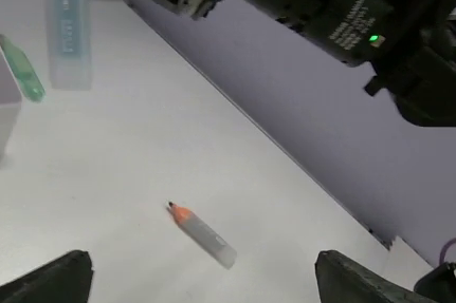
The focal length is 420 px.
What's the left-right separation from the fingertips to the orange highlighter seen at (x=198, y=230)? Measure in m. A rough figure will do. Left 0.02 meters
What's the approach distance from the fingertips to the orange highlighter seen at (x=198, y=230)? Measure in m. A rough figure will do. 0.21 meters
